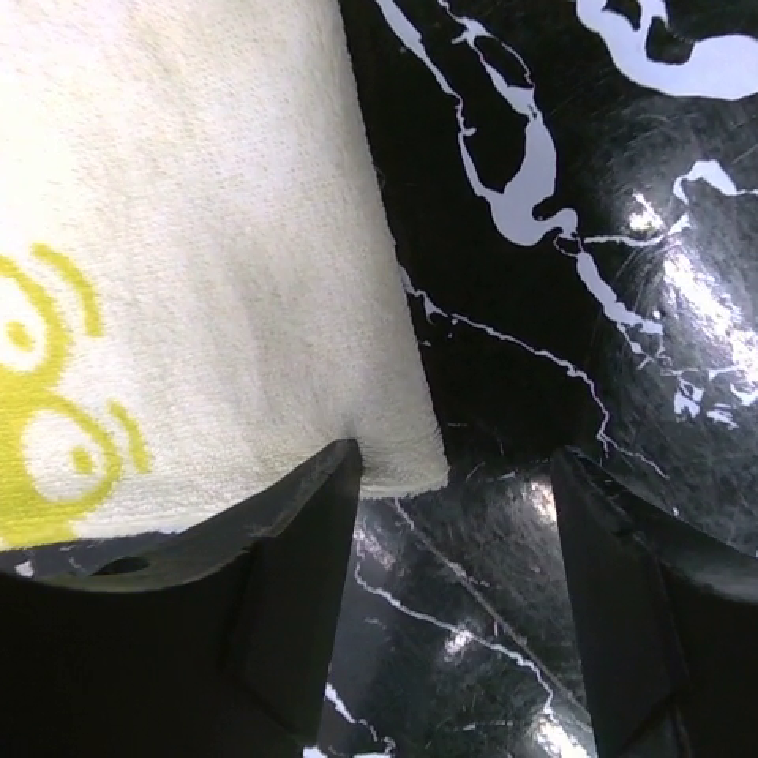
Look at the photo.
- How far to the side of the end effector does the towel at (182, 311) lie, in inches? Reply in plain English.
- Measured left/right from the fingertips, the towel at (182, 311) sits 2.4 inches to the left.
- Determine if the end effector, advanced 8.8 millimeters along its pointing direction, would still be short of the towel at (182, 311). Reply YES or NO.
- YES
